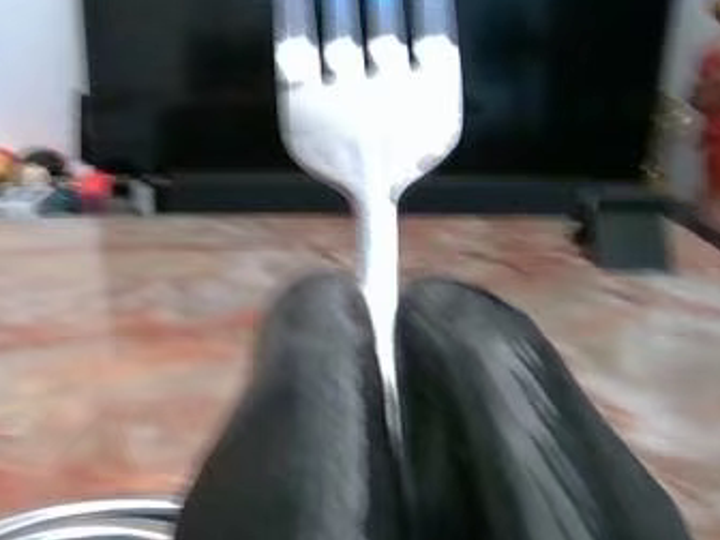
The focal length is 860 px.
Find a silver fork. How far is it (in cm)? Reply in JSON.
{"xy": [369, 114], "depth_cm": 11.8}
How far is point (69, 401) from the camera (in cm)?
52.3
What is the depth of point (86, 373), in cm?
56.4
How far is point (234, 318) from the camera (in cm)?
65.9
